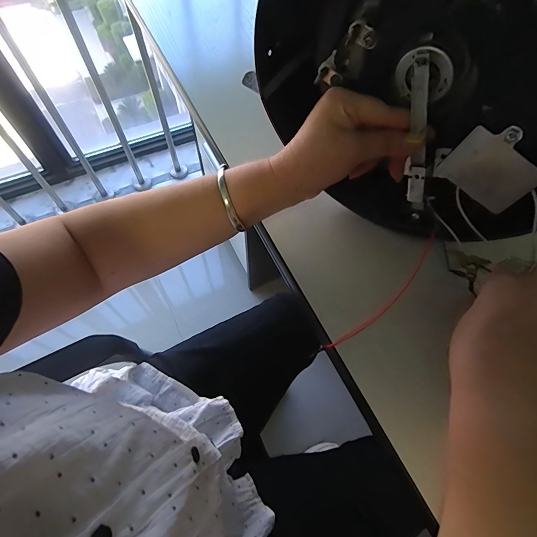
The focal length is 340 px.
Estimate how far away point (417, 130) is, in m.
0.257
